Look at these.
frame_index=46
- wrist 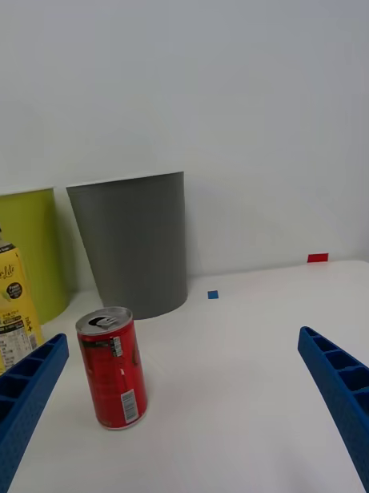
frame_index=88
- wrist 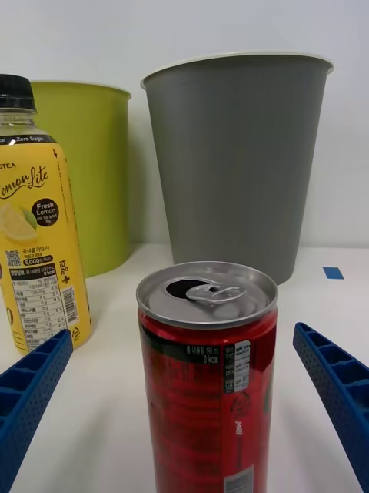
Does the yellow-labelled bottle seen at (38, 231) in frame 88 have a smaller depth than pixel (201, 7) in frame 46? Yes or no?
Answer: yes
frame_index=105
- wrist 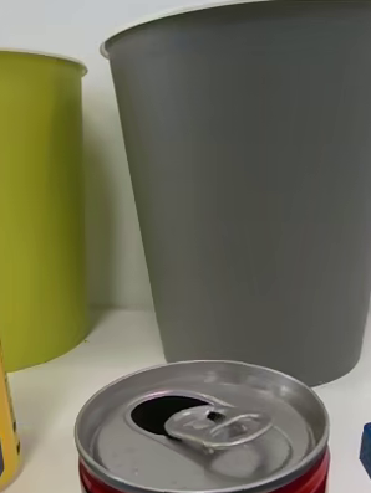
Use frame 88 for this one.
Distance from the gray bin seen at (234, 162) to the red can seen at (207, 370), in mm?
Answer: 230
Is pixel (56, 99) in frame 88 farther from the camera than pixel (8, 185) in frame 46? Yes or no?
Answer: no
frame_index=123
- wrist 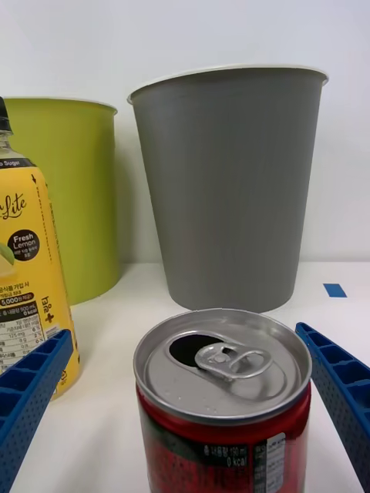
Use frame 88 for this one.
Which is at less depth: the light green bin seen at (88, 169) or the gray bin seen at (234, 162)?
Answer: gray bin
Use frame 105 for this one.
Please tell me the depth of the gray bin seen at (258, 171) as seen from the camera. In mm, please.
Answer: 282
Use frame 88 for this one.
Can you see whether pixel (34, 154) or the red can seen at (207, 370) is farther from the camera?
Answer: pixel (34, 154)
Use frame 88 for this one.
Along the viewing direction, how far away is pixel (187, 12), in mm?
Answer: 409
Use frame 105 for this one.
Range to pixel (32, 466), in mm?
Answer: 250
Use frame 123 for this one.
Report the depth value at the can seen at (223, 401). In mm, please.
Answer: 75
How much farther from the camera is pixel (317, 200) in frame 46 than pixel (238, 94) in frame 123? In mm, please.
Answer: 416
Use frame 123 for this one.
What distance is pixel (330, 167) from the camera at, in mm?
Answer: 423
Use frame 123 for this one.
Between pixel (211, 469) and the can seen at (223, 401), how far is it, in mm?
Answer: 15
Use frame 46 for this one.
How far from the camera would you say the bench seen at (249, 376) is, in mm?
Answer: 350
